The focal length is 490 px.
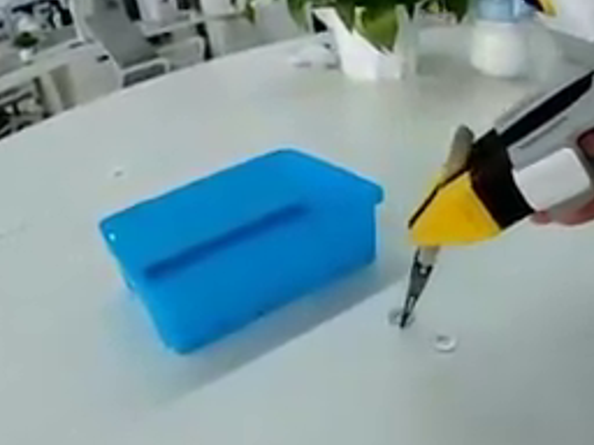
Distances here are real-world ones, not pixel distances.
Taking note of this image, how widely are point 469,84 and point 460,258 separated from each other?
18.93 inches

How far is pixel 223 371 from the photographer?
26.7 centimetres

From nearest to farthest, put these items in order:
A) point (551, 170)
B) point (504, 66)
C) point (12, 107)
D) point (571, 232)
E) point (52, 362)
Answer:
point (551, 170) < point (52, 362) < point (571, 232) < point (504, 66) < point (12, 107)

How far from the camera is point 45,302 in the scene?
35.2 centimetres

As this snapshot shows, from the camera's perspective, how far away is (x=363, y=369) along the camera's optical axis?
0.259m

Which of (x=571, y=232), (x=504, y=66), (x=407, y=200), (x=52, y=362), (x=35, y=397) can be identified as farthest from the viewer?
(x=504, y=66)

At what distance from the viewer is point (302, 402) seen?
244 millimetres

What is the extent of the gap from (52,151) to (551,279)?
0.738 m

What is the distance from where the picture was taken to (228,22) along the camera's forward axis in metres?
3.006

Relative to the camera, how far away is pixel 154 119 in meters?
0.766

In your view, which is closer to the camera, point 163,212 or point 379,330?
point 379,330

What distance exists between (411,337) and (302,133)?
36.8cm

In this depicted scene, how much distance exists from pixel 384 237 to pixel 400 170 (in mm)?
125

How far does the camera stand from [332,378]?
0.256 m

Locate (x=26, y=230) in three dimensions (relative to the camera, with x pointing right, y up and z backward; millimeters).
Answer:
(-296, -2, -481)

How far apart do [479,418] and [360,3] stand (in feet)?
1.999

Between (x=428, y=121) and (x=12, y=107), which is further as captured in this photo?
(x=12, y=107)

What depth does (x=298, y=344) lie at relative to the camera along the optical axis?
28.2cm

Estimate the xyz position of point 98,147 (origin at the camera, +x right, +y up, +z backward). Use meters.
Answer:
(-0.295, 0.122, -0.694)

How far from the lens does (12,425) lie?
0.240 m

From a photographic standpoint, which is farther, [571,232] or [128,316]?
[571,232]

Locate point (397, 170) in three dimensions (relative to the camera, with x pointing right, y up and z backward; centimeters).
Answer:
(10.0, 5.2, -47.3)

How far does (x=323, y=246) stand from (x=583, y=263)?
0.647 feet
